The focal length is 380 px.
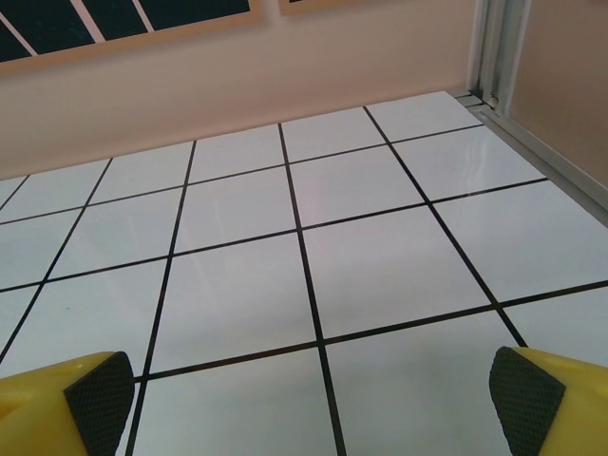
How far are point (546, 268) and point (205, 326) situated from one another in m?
0.209

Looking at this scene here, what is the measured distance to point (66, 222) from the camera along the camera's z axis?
1.130 feet

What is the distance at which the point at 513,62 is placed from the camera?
1.354ft

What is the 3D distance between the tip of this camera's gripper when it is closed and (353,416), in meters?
0.100

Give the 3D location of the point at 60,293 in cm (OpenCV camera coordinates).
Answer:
(-17.8, 4.5, 27.2)

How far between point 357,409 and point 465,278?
0.343 ft

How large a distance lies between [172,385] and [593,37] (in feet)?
1.348

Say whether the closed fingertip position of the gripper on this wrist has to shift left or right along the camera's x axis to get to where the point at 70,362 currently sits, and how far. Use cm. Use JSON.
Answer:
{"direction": "left", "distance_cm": 5.5}

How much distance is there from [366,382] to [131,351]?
0.458 ft

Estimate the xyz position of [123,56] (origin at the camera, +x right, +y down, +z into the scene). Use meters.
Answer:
(-0.197, -0.192, 0.407)

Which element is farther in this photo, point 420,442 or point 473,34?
point 473,34

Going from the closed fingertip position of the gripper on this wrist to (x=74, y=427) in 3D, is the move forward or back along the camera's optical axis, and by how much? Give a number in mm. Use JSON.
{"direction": "back", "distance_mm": 21}

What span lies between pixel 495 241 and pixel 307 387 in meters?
0.155

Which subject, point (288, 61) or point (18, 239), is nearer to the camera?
point (18, 239)

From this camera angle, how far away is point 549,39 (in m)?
0.359

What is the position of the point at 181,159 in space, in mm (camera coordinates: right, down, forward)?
(-132, -79, 407)

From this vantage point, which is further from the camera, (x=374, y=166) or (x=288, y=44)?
(x=288, y=44)

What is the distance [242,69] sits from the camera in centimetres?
43.0

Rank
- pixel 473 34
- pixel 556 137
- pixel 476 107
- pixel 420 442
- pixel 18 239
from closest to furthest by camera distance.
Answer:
pixel 420 442
pixel 18 239
pixel 556 137
pixel 476 107
pixel 473 34

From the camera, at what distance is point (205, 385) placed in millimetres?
199

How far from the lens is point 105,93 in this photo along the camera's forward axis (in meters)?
0.428

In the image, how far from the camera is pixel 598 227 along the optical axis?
0.242m

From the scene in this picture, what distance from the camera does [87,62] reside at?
40.7 cm

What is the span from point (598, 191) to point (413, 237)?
139 millimetres

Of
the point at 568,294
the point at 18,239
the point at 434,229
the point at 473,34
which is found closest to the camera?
the point at 568,294

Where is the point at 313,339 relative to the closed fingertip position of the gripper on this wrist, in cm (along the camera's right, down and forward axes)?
(0.4, 2.6, 11.8)

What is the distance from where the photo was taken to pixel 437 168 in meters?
0.319
